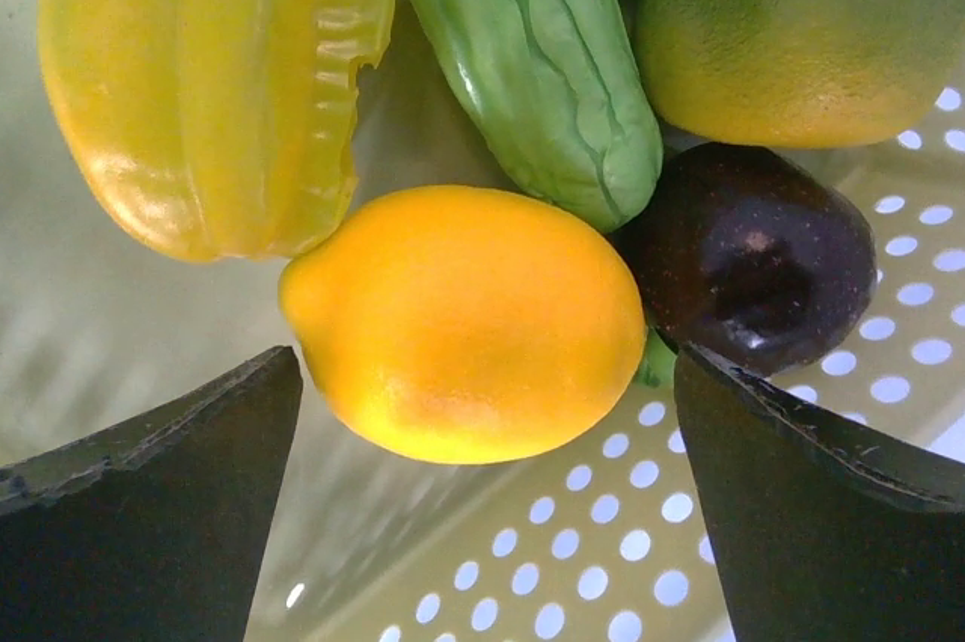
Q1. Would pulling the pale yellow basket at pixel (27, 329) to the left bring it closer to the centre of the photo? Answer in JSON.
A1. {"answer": "no"}

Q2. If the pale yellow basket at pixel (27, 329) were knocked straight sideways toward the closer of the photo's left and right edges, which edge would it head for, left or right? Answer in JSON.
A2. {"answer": "left"}

